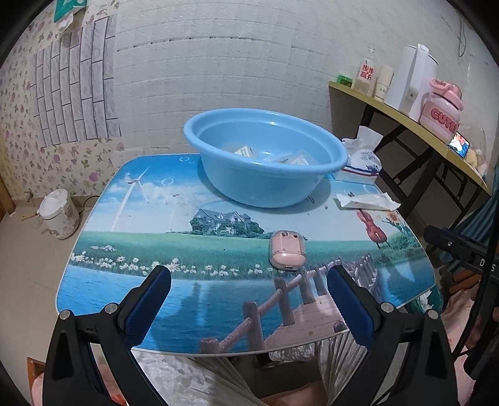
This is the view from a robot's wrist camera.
the pink earbud case located at 287,250 est. width - 4.0 centimetres
depth reading for the picture-printed table located at 192,304 - 16.5 centimetres
closer to viewer the tissue pack located at 361,159 vs the long white wrapper located at 368,200 - the long white wrapper
